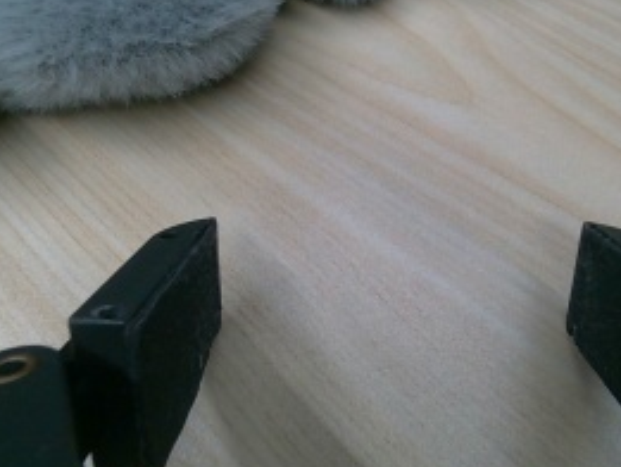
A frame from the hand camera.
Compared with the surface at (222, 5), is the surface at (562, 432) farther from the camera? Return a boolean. false
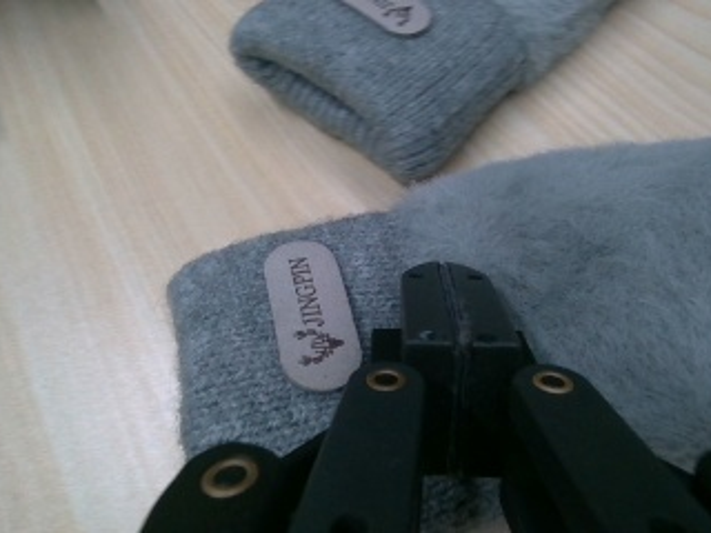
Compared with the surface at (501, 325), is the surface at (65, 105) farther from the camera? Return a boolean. true
